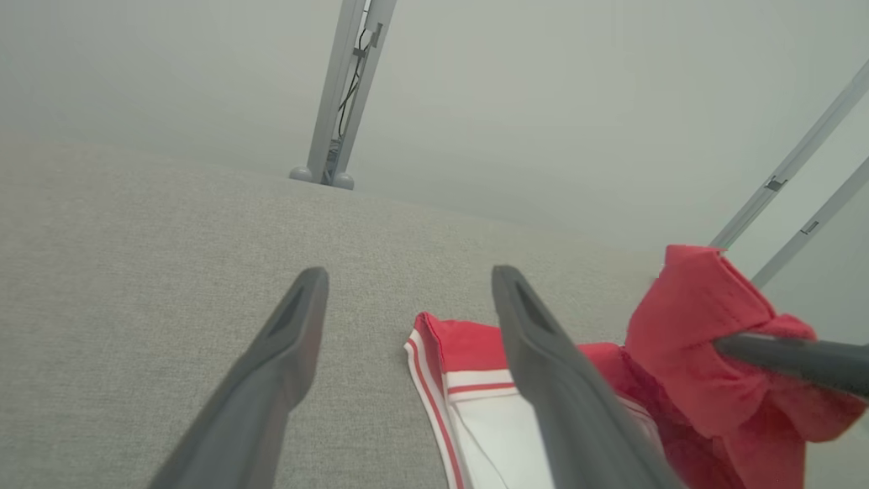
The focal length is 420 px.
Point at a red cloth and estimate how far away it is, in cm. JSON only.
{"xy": [739, 414], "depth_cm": 17.1}
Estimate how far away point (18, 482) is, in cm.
16.3
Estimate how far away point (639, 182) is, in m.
0.90
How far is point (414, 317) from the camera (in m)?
0.32
